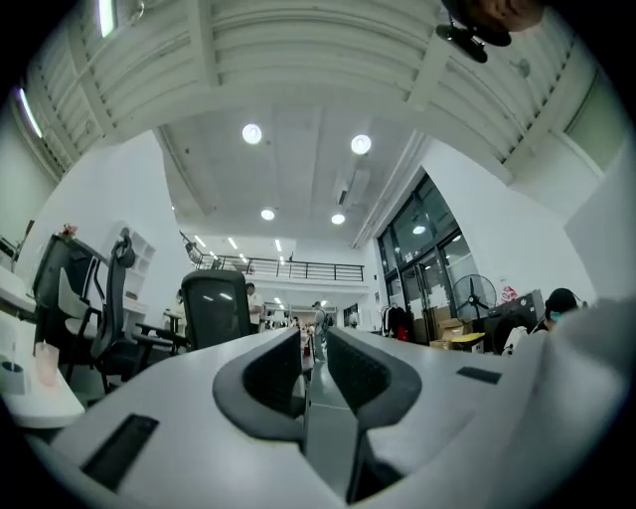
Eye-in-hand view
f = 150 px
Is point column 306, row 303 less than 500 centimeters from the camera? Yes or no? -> no
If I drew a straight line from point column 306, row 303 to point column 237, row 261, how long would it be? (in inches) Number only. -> 167.4
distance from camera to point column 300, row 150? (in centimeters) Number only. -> 447.7
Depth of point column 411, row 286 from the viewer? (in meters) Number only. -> 4.214
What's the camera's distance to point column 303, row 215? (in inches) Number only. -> 282.4
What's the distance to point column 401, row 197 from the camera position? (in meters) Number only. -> 4.483
